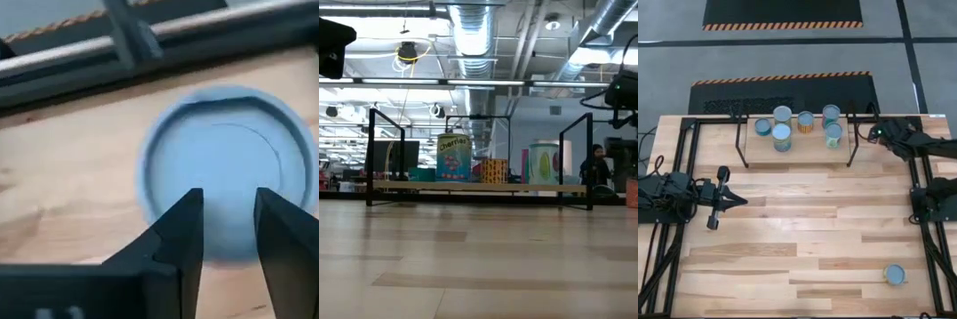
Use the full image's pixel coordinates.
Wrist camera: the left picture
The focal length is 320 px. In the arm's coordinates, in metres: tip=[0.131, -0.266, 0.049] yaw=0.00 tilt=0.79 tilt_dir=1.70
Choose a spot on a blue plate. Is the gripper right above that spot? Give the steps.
Blue plate: at (225, 156)
Spot straight below the gripper: (233, 213)
Gap right in the image ≈ -0.003 m
Gap up in the image ≈ 0.023 m
Image right, in the arm's axes = (cos(yaw), sin(yaw)) = (cos(0.00), sin(0.00)) = (1.000, 0.000)
Image up, in the arm's axes = (-sin(yaw), cos(yaw)) = (0.000, 1.000)
Move = gap right × image right + gap up × image up = -0.003 × (1.000, 0.000) + 0.023 × (0.000, 1.000) = (-0.003, 0.023) m
Target = tip + move = (0.131, -0.266) + (-0.003, 0.023) = (0.128, -0.243) m
Length of the move = √((-0.003)² + 0.023²) = 0.023 m
Lined up (within 0.02 m)? 0.023 ≥ 0.02, so no
